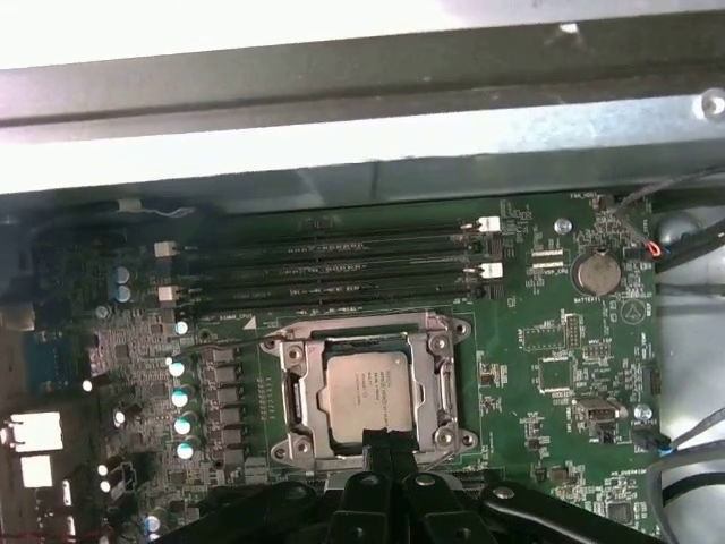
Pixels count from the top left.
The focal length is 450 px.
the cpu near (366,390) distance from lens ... 216mm
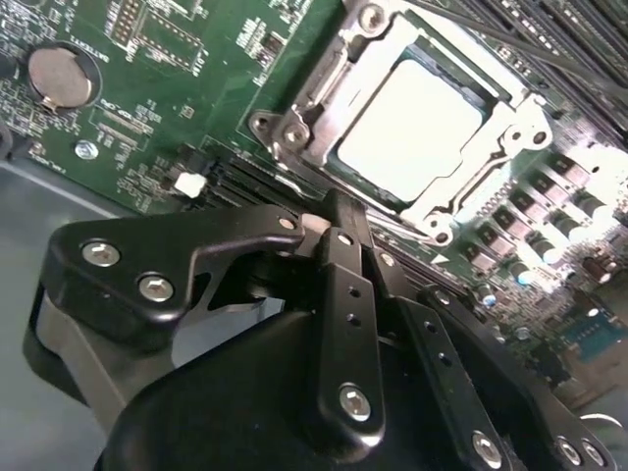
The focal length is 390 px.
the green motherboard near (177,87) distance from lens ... 142mm
